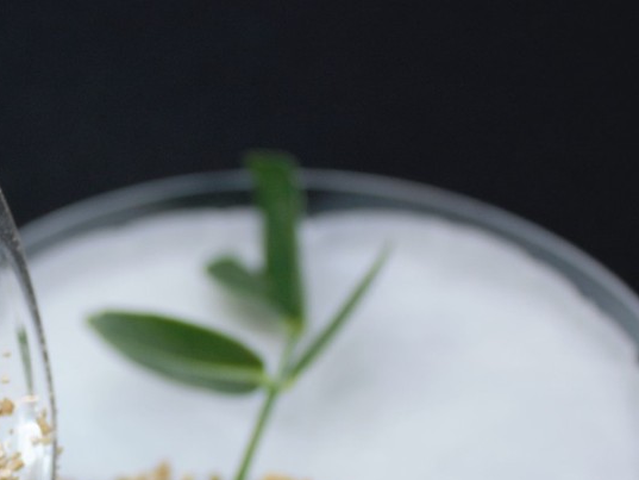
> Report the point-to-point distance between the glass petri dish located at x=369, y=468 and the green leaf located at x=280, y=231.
I get 3.4 centimetres.
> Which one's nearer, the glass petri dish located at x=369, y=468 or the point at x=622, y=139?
The glass petri dish located at x=369, y=468 is nearer the lens.
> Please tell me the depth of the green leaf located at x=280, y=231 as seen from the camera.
Roughly 25.4 centimetres.
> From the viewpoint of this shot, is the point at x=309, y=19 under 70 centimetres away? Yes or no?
yes
